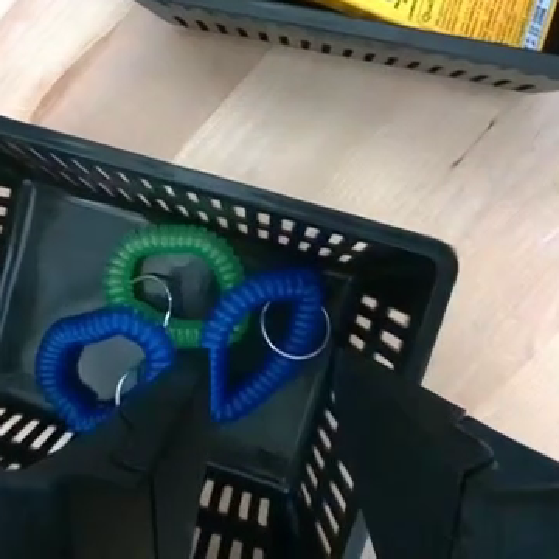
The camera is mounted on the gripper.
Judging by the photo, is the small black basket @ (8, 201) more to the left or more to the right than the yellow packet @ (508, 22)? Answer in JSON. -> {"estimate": "left"}
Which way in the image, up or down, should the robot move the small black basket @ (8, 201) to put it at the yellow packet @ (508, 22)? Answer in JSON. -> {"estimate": "up"}
